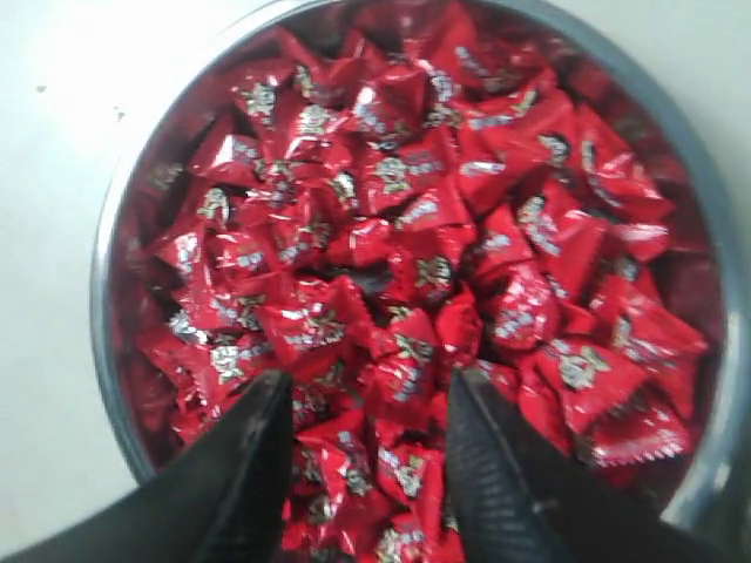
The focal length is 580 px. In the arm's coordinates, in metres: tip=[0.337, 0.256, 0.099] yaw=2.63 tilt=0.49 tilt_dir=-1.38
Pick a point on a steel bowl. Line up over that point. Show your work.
Steel bowl: at (705, 286)
Going straight down, the gripper lands at: (449, 351)
Error right in the picture: about 0.078 m
Error up in the picture: about 0.026 m
Picture right, in the arm's axes = (cos(yaw), sin(yaw)) = (cos(2.63), sin(2.63)) = (-0.872, 0.490)
Picture up, in the arm's axes = (-sin(yaw), cos(yaw)) = (-0.490, -0.872)
Move = error right * picture right + error up * picture up = 0.078 * (-0.872, 0.490) + 0.026 * (-0.490, -0.872) = (-0.081, 0.016) m
Target = tip + move = (0.337, 0.256) + (-0.081, 0.016) = (0.256, 0.272) m
Distance to move = sqrt((-0.081)^2 + 0.016^2) = 0.083 m
Lined up already (within 0.02 m)? 0.083 >= 0.02, so no
